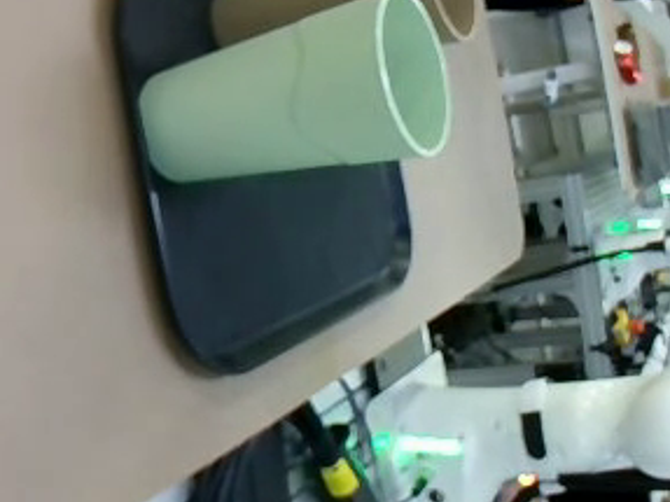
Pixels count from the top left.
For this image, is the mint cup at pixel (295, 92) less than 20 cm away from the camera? No
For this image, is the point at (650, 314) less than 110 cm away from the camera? No
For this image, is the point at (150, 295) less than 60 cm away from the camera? Yes
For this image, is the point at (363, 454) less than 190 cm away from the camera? Yes
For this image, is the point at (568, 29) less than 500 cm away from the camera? Yes
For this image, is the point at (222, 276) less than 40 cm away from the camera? No
